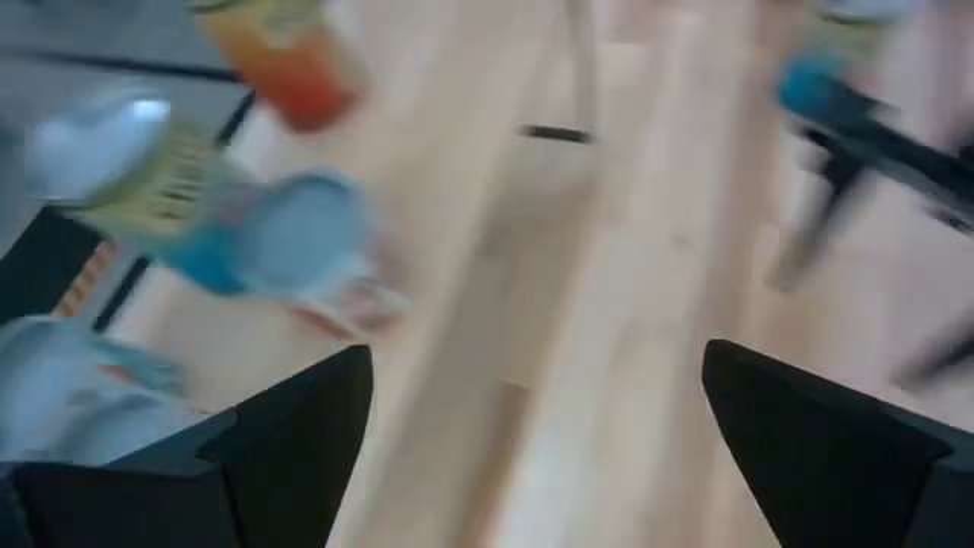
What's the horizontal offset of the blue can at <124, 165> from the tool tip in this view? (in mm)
left by 157
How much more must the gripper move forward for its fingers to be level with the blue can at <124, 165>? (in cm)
10.1
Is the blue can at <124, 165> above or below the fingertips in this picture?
above
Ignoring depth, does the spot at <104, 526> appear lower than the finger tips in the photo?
yes
